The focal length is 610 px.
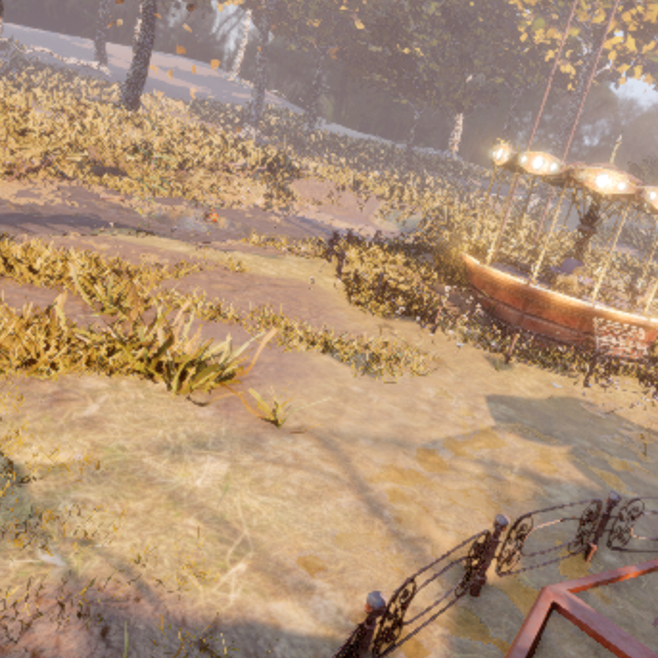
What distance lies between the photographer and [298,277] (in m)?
17.5

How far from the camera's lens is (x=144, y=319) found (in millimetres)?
11414

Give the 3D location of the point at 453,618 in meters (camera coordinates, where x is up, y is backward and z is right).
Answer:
(-2.85, -5.73, 1.23)

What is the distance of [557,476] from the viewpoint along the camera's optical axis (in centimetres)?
917

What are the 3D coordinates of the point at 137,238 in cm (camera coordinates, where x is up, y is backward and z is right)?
(242, -1827, -515)

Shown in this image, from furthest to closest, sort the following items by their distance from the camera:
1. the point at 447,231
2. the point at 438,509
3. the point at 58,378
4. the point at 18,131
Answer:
the point at 447,231
the point at 18,131
the point at 58,378
the point at 438,509

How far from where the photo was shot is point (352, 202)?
37.9 meters

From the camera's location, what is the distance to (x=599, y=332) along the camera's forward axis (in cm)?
1760

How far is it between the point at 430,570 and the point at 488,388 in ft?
21.7

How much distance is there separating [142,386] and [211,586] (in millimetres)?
4005

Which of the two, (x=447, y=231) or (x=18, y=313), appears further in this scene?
(x=447, y=231)

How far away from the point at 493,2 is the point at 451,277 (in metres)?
57.5

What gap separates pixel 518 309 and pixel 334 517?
13844mm

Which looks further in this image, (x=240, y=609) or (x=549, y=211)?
(x=549, y=211)

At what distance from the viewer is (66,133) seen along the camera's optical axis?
2892 centimetres

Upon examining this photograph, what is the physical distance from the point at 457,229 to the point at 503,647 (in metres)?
27.8

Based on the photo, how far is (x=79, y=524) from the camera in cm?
573

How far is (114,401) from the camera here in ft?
27.1

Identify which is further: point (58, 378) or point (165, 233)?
point (165, 233)

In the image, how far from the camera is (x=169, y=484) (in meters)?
6.70

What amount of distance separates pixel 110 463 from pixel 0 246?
7.33 meters

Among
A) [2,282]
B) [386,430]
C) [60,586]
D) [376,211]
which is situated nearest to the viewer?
[60,586]

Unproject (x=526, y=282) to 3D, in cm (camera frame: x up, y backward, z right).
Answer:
(140, -1838, 615)
